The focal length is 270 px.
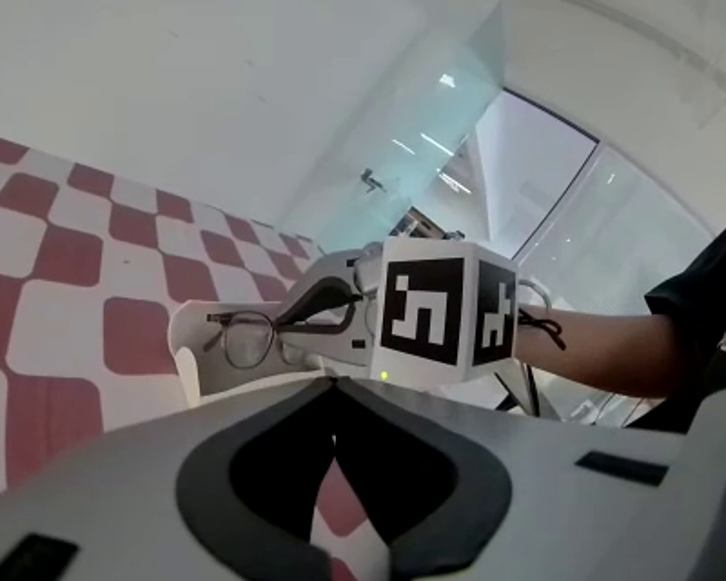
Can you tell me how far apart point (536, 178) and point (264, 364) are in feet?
9.334

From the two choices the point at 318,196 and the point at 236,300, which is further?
the point at 318,196

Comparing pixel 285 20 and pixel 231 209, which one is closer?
pixel 285 20

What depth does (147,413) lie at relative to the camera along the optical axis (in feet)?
0.544

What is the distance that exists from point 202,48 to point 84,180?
0.707m

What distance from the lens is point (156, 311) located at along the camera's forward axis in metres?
0.232

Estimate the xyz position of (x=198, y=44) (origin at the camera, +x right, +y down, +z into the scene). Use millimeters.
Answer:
(-505, -761, 552)

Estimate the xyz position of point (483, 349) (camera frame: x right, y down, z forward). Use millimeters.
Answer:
(60, 31, 136)

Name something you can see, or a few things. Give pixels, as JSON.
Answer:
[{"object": "case", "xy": [196, 349]}, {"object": "glasses", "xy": [245, 331]}]

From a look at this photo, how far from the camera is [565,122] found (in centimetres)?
160.6

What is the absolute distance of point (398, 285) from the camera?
15.9 centimetres

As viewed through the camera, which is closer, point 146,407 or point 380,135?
point 146,407

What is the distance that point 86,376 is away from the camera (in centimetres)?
14.3

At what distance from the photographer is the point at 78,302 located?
0.552ft

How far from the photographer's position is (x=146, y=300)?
230mm

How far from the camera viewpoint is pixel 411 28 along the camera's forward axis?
97.0 centimetres

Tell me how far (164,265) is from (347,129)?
4.135 feet

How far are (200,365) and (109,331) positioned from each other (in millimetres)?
87
